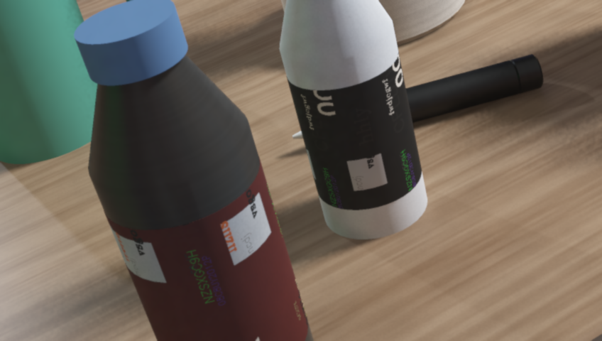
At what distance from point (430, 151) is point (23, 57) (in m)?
0.215

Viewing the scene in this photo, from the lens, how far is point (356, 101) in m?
0.361

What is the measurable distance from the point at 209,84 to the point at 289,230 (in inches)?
5.47

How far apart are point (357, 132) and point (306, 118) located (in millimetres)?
21

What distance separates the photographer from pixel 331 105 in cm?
36.2

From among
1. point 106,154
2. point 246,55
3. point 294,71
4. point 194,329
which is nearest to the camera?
point 106,154

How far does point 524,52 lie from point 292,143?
132 mm

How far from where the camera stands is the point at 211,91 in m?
0.284

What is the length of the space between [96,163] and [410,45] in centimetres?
29.1

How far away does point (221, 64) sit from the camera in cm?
57.8

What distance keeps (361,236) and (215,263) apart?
11.6 cm

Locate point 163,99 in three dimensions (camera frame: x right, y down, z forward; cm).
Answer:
(-3.9, -2.0, 27.2)

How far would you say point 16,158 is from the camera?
52.5cm

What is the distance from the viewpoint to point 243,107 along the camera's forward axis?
0.522 meters

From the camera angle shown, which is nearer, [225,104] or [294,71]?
[225,104]

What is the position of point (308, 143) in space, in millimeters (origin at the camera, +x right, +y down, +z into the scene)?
(3, -11, 384)

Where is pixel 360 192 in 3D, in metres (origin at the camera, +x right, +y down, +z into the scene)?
(0.024, 0.009, 0.382)

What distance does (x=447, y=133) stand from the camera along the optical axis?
450 mm

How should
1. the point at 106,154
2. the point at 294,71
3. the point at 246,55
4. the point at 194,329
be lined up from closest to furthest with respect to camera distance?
the point at 106,154 < the point at 194,329 < the point at 294,71 < the point at 246,55

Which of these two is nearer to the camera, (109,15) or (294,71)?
(109,15)

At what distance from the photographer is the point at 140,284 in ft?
0.994

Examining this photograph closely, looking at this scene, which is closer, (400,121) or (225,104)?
(225,104)

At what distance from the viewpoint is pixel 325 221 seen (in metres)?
0.413
